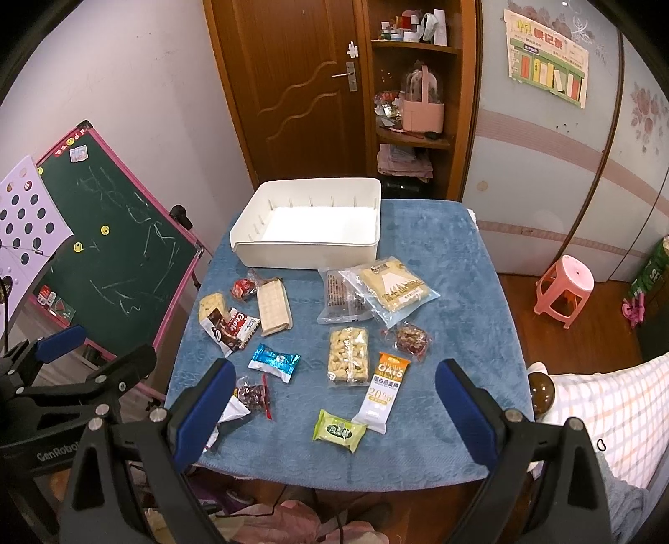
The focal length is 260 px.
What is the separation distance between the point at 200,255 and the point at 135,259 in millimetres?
263

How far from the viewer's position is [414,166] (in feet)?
3.79

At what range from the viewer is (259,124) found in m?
1.37

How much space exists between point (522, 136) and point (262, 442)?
3.989 feet

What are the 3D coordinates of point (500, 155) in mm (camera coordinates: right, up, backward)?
(654, 523, -756)

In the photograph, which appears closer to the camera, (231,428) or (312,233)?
(231,428)

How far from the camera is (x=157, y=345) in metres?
0.62

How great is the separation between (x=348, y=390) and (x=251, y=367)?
0.545ft

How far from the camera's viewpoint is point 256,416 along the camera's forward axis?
0.36 meters

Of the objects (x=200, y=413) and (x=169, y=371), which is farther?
(x=169, y=371)

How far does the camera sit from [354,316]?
0.44 m

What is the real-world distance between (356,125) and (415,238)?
3.838 feet

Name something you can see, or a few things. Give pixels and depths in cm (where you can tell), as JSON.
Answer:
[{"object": "nut bar", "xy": [349, 360], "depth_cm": 37.6}, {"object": "white wafer bar", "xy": [274, 310], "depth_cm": 46.8}, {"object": "blue-covered table", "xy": [460, 293], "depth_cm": 45.9}, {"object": "brown cookie packet", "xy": [228, 329], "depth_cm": 43.2}, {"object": "pink stool", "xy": [565, 289]}, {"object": "green packet", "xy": [340, 431], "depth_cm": 32.3}]

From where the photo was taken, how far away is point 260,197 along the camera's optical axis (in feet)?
2.04

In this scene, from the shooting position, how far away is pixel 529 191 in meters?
0.84

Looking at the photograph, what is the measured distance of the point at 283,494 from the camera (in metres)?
0.73

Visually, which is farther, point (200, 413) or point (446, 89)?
point (446, 89)

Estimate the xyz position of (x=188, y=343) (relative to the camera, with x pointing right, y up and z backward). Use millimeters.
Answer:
(-300, -115, -453)
